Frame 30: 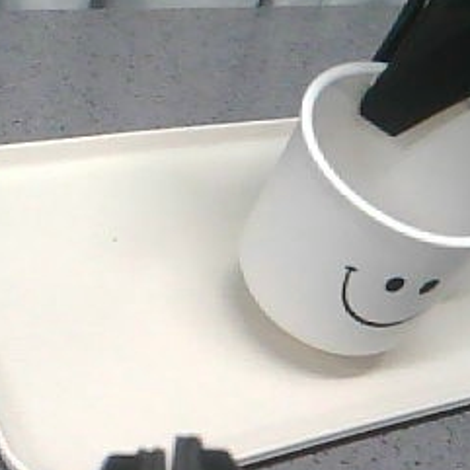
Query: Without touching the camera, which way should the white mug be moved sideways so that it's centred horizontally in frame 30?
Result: left
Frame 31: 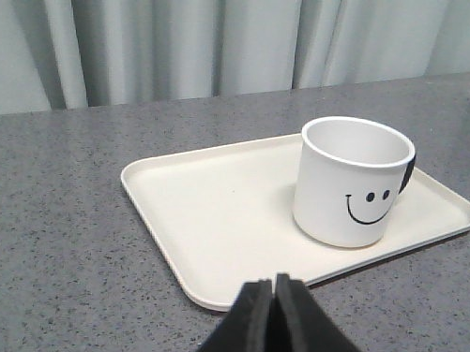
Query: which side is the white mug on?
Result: right
